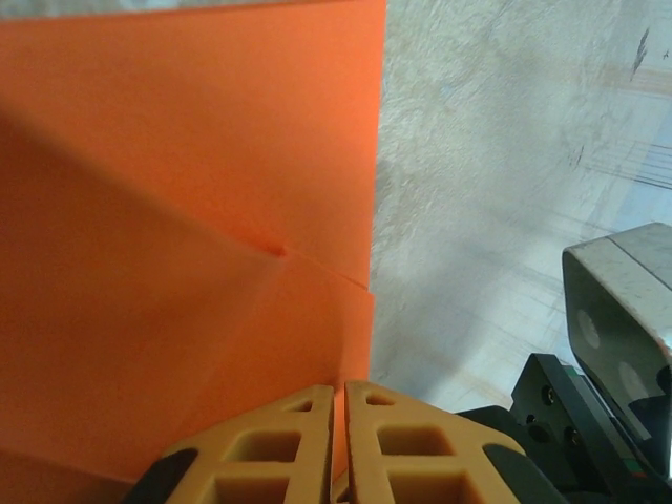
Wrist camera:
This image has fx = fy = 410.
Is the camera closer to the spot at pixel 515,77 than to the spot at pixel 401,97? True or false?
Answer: false
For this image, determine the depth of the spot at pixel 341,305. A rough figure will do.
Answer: approximately 8 cm
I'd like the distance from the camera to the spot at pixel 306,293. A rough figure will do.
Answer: approximately 7 cm
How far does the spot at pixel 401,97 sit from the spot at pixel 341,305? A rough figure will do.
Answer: approximately 4 cm
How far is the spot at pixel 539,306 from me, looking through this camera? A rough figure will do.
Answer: approximately 31 cm
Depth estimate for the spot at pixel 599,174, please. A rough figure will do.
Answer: approximately 28 cm
